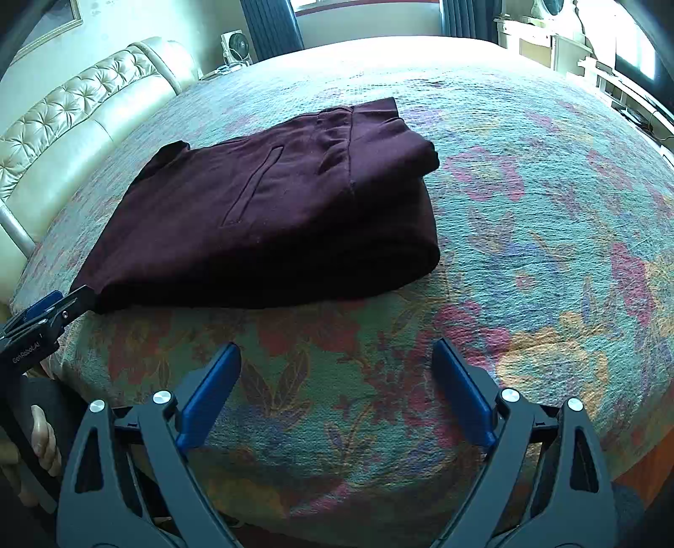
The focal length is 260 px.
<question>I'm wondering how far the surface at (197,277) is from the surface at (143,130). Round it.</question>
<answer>~116 cm</answer>
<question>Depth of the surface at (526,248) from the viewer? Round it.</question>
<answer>~12 cm</answer>
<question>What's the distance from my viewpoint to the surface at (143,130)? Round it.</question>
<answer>~74 cm</answer>
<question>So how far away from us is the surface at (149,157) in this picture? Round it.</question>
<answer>~41 cm</answer>
